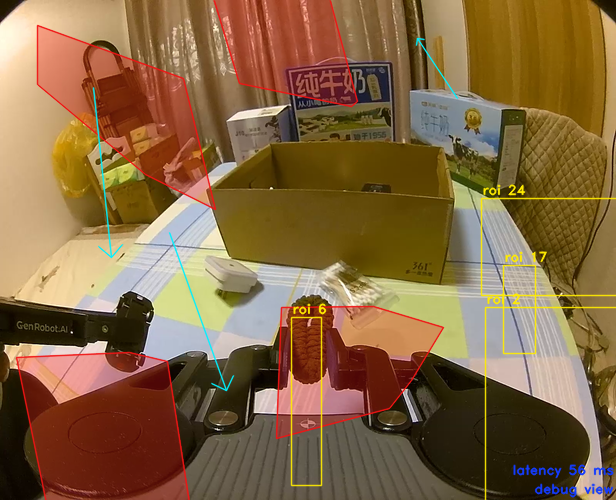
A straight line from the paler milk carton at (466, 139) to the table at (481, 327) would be 43.4 centimeters long.
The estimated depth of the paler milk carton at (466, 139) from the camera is 51.3 centimeters.
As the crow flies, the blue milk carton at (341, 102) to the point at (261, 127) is 18.2 centimeters.
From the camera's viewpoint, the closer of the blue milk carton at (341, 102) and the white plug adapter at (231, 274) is the white plug adapter.
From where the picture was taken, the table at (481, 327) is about 29.3 centimeters away.
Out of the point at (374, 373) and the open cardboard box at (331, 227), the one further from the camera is the open cardboard box at (331, 227).
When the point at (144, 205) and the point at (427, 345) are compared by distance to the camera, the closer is the point at (427, 345).
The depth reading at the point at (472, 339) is 28.4 centimeters.
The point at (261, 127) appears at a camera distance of 57.7 centimeters.
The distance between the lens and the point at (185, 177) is 124.7 centimeters.
